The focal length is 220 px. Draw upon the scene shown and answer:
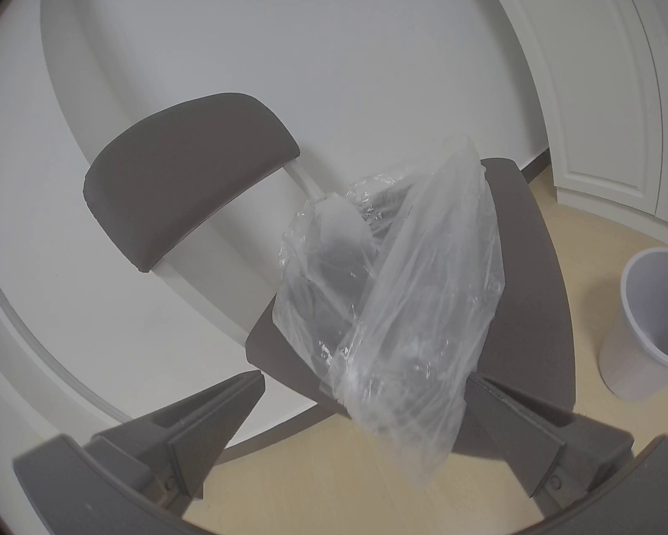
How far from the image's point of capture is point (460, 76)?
0.515m

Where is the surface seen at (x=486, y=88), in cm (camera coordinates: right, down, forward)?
(54.7, -67.5, 54.2)

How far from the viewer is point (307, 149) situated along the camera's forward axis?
1.830 ft

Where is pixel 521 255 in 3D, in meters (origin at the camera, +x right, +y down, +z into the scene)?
(0.149, -0.010, 0.136)

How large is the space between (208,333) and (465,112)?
3.238ft

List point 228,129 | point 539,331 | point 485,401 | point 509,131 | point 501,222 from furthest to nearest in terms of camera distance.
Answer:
point 509,131 → point 228,129 → point 501,222 → point 539,331 → point 485,401

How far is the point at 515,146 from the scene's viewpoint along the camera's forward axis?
65.8cm

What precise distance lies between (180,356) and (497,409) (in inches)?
21.48

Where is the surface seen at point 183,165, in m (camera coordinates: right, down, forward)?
(-0.230, -0.151, 0.280)

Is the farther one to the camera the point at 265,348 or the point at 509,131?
the point at 509,131

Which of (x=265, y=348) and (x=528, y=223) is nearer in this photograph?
(x=528, y=223)

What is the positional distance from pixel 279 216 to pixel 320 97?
0.350 meters

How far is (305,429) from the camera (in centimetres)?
60.1

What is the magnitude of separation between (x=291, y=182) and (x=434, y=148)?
1.538 ft

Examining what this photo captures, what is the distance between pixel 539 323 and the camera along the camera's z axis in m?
0.096

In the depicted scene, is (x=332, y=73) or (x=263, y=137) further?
(x=332, y=73)

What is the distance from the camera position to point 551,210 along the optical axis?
0.586 metres

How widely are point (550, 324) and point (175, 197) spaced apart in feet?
1.375

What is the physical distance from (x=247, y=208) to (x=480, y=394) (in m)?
0.634

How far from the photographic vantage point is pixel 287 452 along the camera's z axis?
572mm

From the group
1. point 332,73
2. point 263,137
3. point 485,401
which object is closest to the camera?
point 485,401

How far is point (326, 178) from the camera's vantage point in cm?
60.0

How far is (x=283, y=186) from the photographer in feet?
1.909
